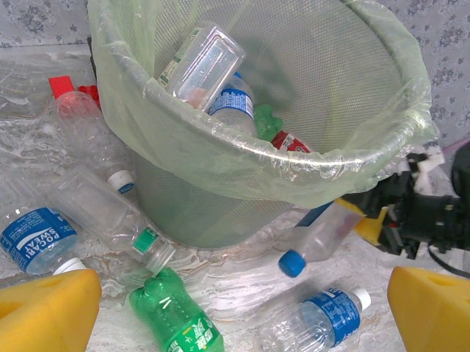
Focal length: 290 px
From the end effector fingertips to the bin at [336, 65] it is 31.3 centimetres.
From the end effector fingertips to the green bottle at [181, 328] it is 25.5 centimetres.
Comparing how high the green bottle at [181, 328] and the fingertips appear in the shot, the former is lower.
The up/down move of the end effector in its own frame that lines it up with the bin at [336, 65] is 4.4 centimetres up.
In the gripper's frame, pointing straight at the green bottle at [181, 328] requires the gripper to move down.
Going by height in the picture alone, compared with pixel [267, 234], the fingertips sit lower.
